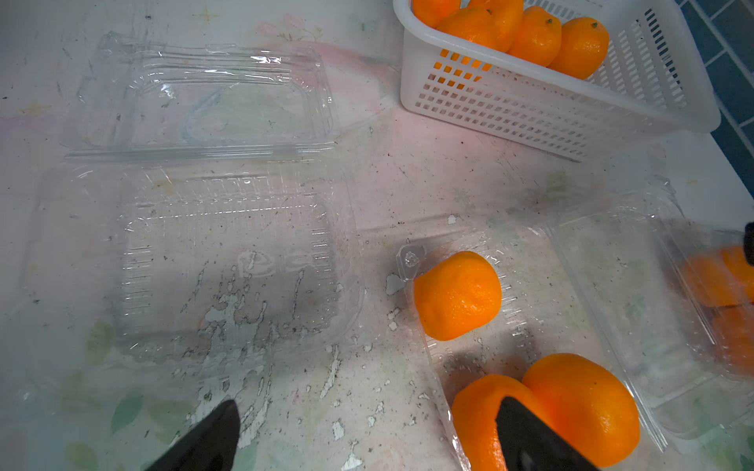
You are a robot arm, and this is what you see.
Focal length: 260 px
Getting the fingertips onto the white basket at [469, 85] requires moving 106 mm right, 108 mm up and 255 mm forward.
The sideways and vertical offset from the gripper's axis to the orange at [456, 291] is 66 mm right and 27 mm down.
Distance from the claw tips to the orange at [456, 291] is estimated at 124 mm.
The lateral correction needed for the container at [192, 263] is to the left.
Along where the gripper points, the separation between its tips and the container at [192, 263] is 137 mm.
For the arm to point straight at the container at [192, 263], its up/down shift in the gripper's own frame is 24 mm down.
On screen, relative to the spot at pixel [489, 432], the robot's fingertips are higher.
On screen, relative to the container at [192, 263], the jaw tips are lower.
